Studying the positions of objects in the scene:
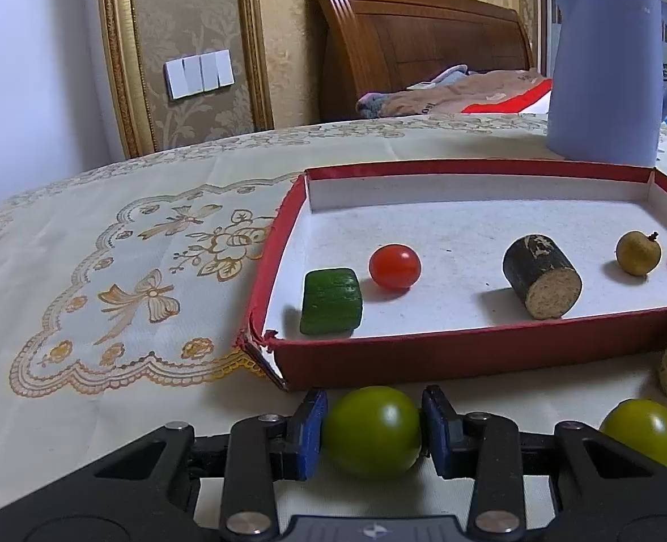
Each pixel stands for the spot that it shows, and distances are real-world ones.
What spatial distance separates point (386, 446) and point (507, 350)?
7.2 centimetres

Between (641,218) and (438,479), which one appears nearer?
(438,479)

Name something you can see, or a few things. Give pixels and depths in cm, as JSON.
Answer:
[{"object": "longan", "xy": [637, 254], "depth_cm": 21.3}, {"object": "tablecloth", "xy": [95, 271], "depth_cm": 30.1}, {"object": "green tomato", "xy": [371, 439], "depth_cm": 12.2}, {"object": "blue kettle", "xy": [611, 72], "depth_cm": 35.9}, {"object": "red tray", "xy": [492, 350], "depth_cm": 16.0}]

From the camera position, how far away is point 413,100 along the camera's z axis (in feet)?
3.65

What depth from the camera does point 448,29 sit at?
1.52 metres

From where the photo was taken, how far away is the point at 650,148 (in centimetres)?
38.9

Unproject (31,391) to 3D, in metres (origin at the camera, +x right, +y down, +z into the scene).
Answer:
(-0.176, 0.065, 0.191)

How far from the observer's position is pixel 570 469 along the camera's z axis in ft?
0.23

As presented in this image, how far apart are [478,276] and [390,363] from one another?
0.10 m

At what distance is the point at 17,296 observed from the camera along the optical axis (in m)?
0.28

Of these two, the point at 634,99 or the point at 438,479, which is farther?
the point at 634,99

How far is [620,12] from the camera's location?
0.32 meters

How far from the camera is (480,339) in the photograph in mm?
156

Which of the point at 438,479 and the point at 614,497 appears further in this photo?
the point at 438,479

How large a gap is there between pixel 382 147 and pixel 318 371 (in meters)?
0.38

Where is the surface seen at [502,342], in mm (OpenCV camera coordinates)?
(67, 28, 158)

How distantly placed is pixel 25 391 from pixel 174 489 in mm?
193

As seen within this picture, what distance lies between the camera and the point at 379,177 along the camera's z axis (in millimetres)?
319
